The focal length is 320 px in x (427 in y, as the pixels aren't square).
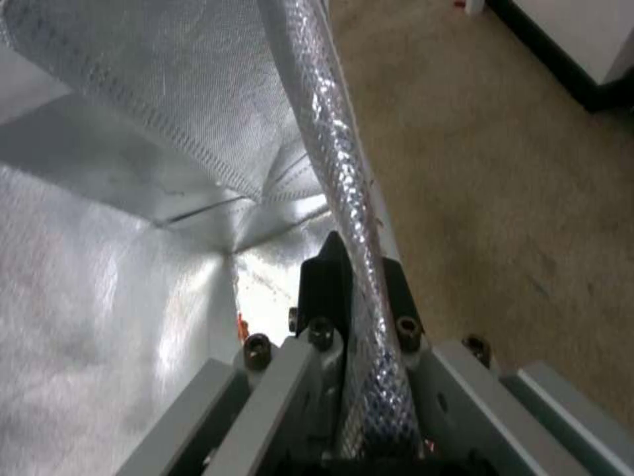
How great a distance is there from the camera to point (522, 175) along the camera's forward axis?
71.8 cm

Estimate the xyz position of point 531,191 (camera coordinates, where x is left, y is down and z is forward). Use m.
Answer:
(-0.477, -0.082, 0.696)

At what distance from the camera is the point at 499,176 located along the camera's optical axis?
2.364ft

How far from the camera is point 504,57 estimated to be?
0.908 metres

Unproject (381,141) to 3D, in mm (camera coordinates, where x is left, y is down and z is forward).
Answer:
(-164, -186, 795)

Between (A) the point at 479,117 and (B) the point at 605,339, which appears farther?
(A) the point at 479,117

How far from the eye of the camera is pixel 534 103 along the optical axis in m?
0.818

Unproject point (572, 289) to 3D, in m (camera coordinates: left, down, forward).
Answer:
(-0.481, 0.068, 0.590)

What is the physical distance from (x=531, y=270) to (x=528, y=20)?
0.622 meters

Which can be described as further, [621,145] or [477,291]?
[621,145]

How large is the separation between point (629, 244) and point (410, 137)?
46.6 cm

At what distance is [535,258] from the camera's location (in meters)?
0.624

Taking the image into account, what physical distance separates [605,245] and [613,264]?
0.033 m

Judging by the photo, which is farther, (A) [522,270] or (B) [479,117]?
(B) [479,117]

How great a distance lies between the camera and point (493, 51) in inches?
36.51

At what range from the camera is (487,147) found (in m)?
0.762

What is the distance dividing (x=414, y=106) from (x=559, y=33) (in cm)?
40.6

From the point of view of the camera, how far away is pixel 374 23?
1036 mm

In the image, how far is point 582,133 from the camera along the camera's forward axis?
760 millimetres

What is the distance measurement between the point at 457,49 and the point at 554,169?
0.400m

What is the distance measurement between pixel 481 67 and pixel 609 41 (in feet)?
0.886
